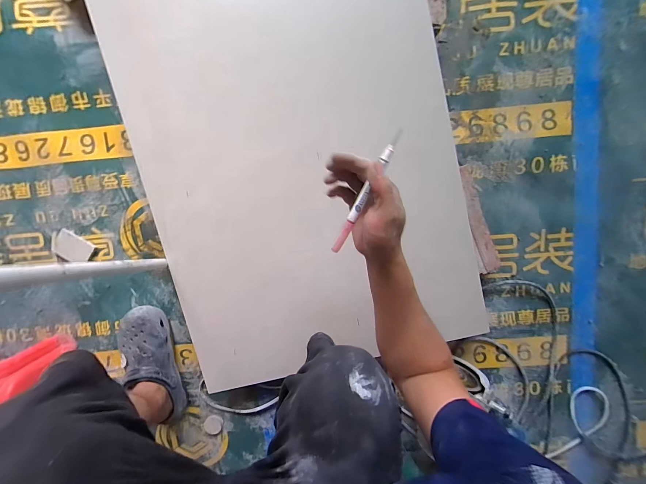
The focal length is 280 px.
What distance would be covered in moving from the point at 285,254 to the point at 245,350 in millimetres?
217

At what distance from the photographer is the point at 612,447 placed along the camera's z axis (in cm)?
64.7

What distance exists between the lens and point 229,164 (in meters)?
0.563

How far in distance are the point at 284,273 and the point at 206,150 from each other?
0.949 feet

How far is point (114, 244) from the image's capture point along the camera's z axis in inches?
24.51

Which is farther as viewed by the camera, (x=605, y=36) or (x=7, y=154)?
(x=7, y=154)

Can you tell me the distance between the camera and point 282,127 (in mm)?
563

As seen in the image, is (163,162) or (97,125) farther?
(97,125)

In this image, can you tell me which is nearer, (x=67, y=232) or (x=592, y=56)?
(x=592, y=56)

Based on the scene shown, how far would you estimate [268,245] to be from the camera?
0.601 meters

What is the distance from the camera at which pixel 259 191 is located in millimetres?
577

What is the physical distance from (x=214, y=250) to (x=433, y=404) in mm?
462

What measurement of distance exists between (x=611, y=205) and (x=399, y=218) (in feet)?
1.981

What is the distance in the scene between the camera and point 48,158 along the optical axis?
1.956ft

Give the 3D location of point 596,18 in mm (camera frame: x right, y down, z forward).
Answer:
(505, -414, 523)

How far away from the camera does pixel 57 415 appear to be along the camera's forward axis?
0.830ft

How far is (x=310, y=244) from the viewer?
1.952 ft

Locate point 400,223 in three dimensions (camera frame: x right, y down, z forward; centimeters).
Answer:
(9.1, -2.2, 33.4)

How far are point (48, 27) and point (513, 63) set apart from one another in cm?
92.1

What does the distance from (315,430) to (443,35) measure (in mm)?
689

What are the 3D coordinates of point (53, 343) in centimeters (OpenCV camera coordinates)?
(-60.0, 22.7, 63.1)
